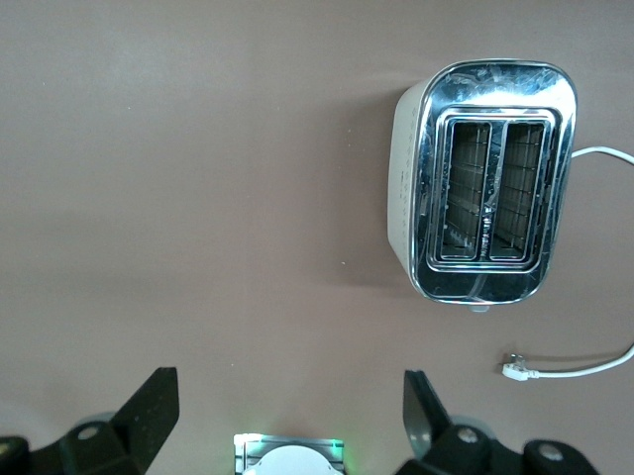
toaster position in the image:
(x=486, y=183)
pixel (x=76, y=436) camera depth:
102 mm
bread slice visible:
no
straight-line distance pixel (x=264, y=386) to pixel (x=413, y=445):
560 mm
